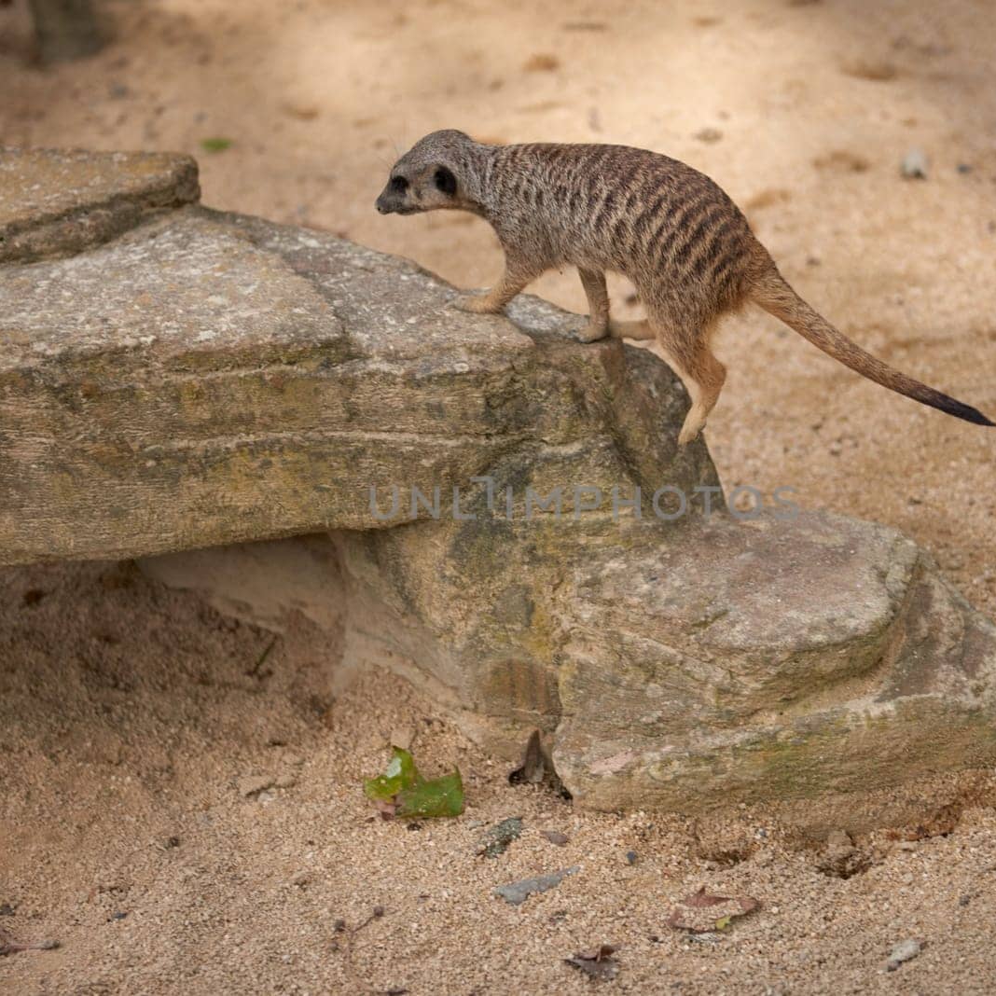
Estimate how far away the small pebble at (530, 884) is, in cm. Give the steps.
Edge pixels: (493, 893), (579, 869)
Physical span ≈ 16.0 cm
Span in the image = √((579 − 493)² + (893 − 869)²) = 89 px
Focal length ≈ 1380 px
Depth = focal length × physical span ÷ span in the image = 1380 × 16.0 ÷ 89 = 248.1 cm
